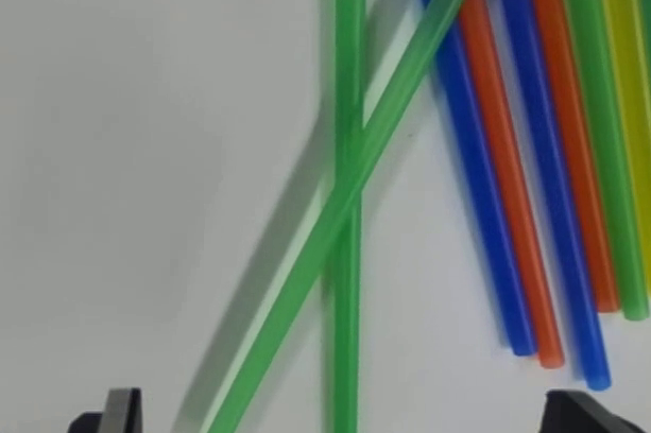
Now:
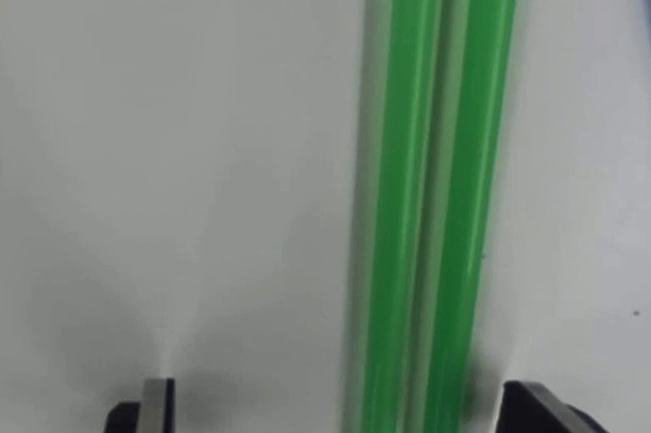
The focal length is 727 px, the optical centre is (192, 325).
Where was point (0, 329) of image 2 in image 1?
[57, 145]
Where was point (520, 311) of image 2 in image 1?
[429, 182]
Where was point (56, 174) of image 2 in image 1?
[119, 29]
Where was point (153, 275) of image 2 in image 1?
[177, 118]
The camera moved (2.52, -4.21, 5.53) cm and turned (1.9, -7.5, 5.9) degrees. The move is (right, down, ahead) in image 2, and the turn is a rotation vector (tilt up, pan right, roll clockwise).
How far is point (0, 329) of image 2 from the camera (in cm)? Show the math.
Match in image 1: (57, 145)
Lens distortion: small
With the camera's turn undone = (57, 145) rotated by (-1.9, 7.5, -5.9) degrees = (138, 183)
Parallax in y = 183 - 329 = -146 px
Pixels from centre = 183 - 325 = -142 px
Depth = (focal length × move down - pixels from centre × move ahead) / parallax = (727 × (-4.21) - (-142) × 5.53) / (-146) = (-3060.67 - (-785.26)) / (-146) = -2275.41 / (-146) = 15.6 cm
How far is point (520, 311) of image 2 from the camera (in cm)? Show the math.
Match in image 1: (429, 182)
Lens distortion: small
With the camera's turn undone = (429, 182) rotated by (-1.9, 7.5, -5.9) degrees = (522, 170)
Parallax in y = 170 - 311 = -141 px
Pixels from centre = 170 - 325 = -155 px
Depth = (focal length × move down - pixels from centre × move ahead) / parallax = (727 × (-4.21) - (-155) × 5.53) / (-141) = (-3060.67 - (-857.15)) / (-141) = -2203.52 / (-141) = 15.6 cm
